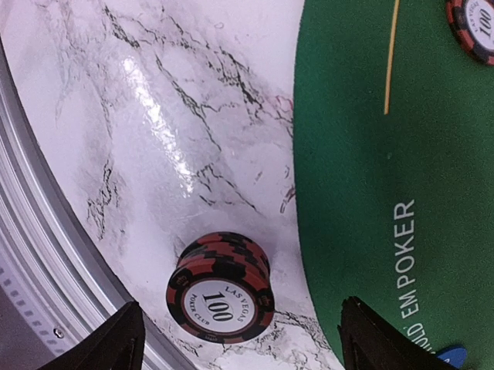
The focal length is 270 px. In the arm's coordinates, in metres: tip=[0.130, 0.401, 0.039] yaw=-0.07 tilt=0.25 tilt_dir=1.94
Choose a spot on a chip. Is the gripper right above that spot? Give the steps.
Chip: at (220, 300)
Spot straight below the gripper: (243, 317)
Gap right in the image ≈ -0.007 m
Gap up in the image ≈ 0.015 m
Image right, in the arm's axes = (cos(yaw), sin(yaw)) = (cos(-0.07), sin(-0.07)) = (0.998, -0.070)
Image up, in the arm's axes = (-sin(yaw), cos(yaw)) = (0.070, 0.998)
Move = gap right × image right + gap up × image up = -0.007 × (0.998, -0.070) + 0.015 × (0.070, 0.998) = (-0.006, 0.015) m
Target = tip + move = (0.130, 0.401) + (-0.006, 0.015) = (0.124, 0.416) m
Distance to move = √((-0.006)² + 0.015²) = 0.016 m
Lined up (within 0.02 m)? 0.016 < 0.02, so yes
